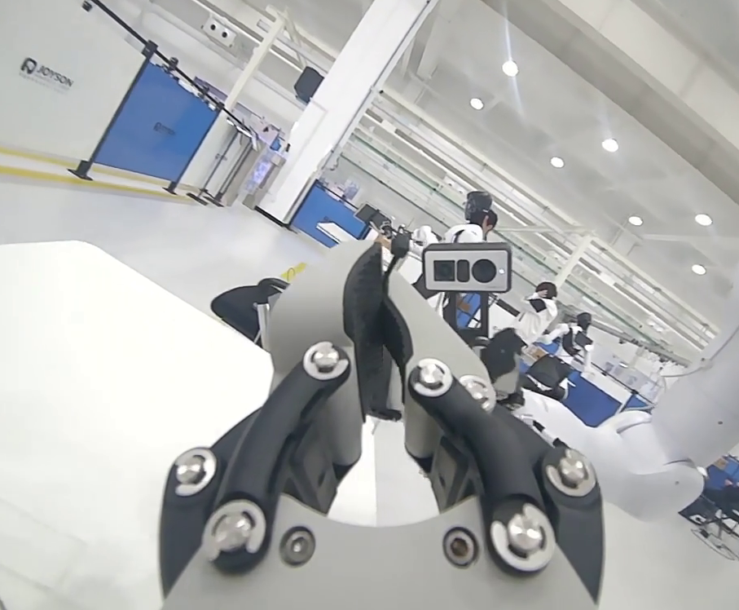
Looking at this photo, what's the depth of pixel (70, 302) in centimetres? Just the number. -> 51
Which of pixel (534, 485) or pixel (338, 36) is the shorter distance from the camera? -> pixel (534, 485)
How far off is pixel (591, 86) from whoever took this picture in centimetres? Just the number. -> 394
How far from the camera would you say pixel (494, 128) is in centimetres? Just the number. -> 525
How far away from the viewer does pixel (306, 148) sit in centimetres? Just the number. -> 412
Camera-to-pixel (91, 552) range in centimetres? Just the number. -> 27
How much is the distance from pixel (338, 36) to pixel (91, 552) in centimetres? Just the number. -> 572
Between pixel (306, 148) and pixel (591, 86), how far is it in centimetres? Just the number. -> 318
